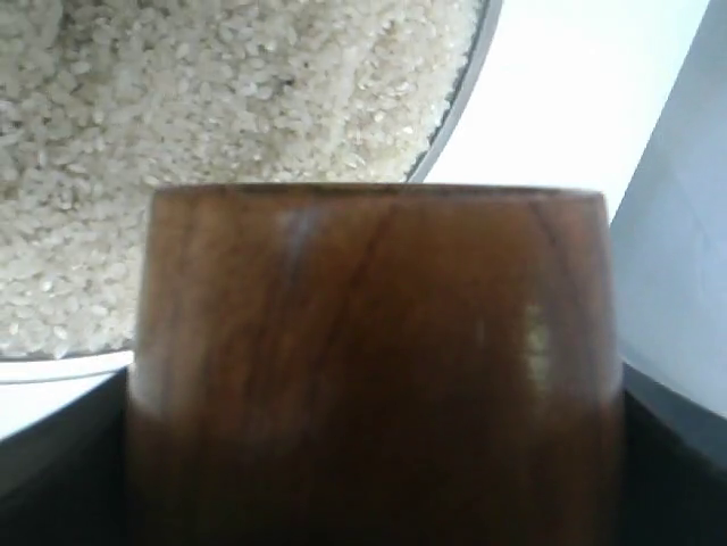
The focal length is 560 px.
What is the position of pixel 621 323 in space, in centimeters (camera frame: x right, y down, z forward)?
(24.9, 7.0, 54.5)

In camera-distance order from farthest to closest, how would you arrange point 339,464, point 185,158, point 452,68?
point 452,68 > point 185,158 > point 339,464

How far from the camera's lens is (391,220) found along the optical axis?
0.228 feet

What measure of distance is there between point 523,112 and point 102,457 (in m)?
0.253

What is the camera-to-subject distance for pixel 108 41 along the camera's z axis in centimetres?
13.5

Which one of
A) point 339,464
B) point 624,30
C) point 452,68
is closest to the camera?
point 339,464

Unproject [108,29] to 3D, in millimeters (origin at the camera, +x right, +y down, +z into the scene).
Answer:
(-60, -52, 134)

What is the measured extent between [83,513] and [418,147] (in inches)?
5.76

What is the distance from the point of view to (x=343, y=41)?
6.44 inches

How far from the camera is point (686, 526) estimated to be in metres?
0.076

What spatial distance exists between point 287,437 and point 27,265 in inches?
4.36

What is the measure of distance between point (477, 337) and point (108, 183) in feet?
0.380

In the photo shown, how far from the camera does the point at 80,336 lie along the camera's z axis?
0.160 metres

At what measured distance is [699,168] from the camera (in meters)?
0.509

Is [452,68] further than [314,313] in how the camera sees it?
Yes

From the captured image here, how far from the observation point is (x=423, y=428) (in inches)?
2.65

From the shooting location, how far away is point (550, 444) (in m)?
0.072

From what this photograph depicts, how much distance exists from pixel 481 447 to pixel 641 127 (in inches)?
13.67

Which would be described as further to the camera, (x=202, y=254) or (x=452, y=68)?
(x=452, y=68)

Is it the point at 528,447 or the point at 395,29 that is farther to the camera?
the point at 395,29

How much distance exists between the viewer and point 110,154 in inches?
5.72

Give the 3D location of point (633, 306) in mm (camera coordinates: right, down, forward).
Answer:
(257, 53, 538)

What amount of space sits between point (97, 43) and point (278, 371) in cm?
10.6
